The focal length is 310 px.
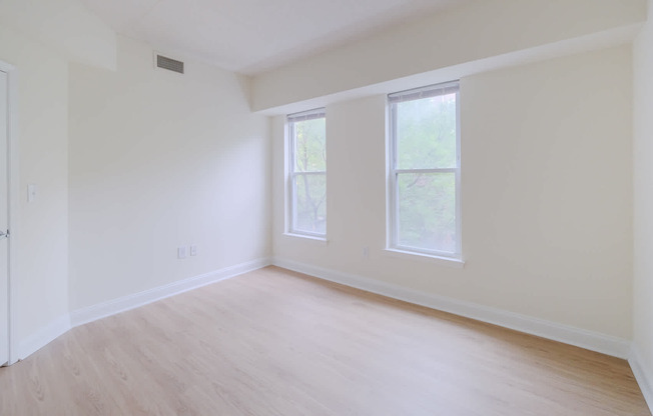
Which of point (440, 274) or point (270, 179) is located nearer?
point (440, 274)

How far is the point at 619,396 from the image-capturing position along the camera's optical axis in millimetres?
1843

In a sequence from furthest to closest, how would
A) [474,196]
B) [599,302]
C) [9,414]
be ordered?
[474,196] > [599,302] > [9,414]

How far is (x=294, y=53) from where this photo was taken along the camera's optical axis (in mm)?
3607

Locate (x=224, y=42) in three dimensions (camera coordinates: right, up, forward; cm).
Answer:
(-109, 178, 329)

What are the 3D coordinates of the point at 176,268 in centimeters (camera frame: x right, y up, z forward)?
(-179, -73, 366)

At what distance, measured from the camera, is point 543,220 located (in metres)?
2.59

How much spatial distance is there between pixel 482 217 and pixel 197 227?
10.7ft

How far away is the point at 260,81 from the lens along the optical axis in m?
4.31

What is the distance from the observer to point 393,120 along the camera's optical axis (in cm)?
354

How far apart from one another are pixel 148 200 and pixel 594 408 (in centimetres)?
403

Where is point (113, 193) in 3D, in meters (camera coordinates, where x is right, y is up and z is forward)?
(-2.13, 0.15, 3.06)

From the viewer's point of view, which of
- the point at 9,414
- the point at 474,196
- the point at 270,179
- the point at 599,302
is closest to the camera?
the point at 9,414

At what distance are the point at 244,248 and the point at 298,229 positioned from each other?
84 centimetres

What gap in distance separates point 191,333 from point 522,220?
306cm

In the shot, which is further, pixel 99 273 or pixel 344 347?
pixel 99 273

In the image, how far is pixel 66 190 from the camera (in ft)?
8.96

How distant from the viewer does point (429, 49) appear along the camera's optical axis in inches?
110

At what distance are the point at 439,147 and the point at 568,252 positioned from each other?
1.46m

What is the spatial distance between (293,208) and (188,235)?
5.14 feet

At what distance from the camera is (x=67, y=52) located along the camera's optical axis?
2582 millimetres

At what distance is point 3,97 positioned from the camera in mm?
2135

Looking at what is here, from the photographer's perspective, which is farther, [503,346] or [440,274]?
[440,274]
